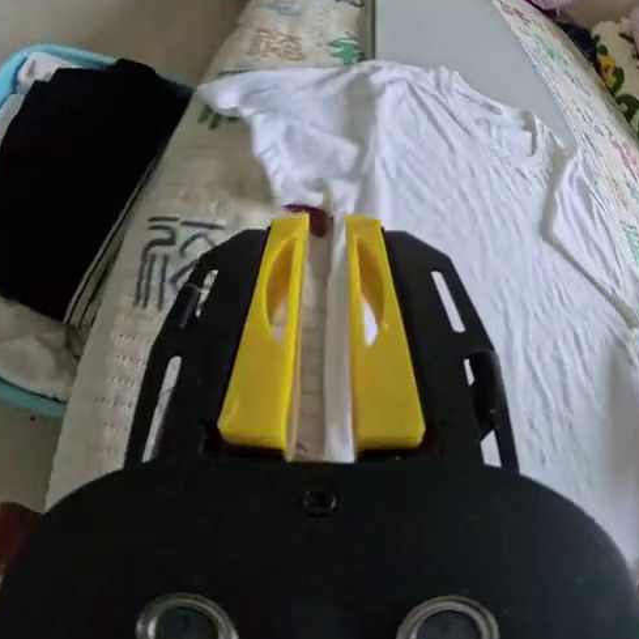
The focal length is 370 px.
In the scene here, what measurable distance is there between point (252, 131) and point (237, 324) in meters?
0.226

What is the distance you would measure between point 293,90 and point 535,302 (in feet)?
1.068

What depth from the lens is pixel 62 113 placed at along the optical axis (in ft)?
1.278

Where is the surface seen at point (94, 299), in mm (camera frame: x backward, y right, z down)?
(-405, -273, -9)

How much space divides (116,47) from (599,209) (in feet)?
4.288

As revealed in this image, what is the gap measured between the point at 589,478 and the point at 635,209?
2.074 ft

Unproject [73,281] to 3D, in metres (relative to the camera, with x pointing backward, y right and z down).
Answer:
(-0.395, -0.301, -0.029)

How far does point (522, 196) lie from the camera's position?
381 mm

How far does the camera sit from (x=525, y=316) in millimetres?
311

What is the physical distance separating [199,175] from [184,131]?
0.070 meters

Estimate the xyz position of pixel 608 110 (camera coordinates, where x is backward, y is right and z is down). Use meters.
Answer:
(-0.855, 0.993, -0.624)

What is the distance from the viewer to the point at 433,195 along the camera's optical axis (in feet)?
1.050

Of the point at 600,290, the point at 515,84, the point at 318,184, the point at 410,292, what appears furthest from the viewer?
the point at 515,84

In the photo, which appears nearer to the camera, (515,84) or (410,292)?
(410,292)

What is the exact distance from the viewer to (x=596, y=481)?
11.14 inches

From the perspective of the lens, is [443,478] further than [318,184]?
No

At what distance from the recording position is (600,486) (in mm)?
283

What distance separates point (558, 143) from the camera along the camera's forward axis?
46.7cm

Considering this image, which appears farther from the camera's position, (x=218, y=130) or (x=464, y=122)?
(x=464, y=122)

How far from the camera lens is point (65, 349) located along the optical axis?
39.8 cm

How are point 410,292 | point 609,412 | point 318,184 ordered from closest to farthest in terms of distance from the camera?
point 410,292, point 318,184, point 609,412

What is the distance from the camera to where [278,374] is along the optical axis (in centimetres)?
7.7

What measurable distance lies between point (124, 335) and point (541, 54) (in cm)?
125.2
